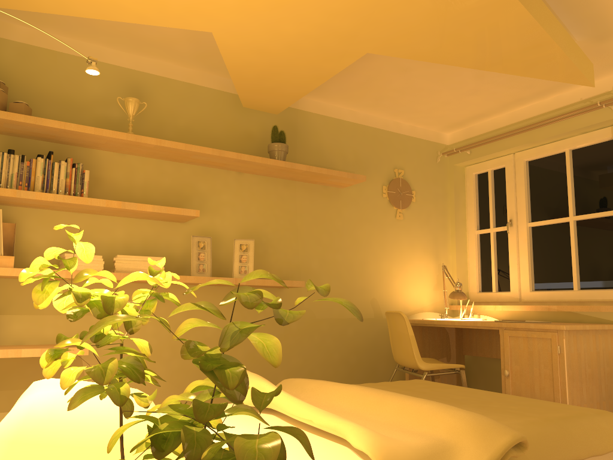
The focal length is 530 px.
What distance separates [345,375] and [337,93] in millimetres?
2123

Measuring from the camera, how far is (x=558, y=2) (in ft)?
9.13

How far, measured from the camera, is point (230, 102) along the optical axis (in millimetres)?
3758

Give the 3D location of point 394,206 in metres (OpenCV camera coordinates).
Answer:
(0.73, -0.20, 4.44)

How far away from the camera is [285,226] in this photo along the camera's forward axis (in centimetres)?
388

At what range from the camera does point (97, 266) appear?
2896 mm

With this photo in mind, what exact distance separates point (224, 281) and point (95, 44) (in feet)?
10.3

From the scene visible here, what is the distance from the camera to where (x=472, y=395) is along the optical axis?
2.36 metres

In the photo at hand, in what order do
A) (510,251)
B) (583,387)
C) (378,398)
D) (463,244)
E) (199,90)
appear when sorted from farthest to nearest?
(463,244), (510,251), (199,90), (583,387), (378,398)

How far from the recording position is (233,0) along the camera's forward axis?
2.38 m

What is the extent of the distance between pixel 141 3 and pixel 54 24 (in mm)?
979

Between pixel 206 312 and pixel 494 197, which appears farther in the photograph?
pixel 494 197

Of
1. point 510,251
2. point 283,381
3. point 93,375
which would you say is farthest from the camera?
point 510,251

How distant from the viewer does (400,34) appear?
8.69 feet

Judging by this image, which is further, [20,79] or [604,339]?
[604,339]

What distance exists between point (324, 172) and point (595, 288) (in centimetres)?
210

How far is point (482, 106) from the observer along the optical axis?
423 cm

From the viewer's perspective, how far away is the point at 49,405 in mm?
1275

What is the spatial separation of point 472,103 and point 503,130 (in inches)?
16.5

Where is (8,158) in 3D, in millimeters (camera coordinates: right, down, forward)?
(-1566, -376, 2792)

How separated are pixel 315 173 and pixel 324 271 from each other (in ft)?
2.47

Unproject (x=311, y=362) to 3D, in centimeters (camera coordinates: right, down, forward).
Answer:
(4, 96, 386)

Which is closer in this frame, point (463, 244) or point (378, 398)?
point (378, 398)
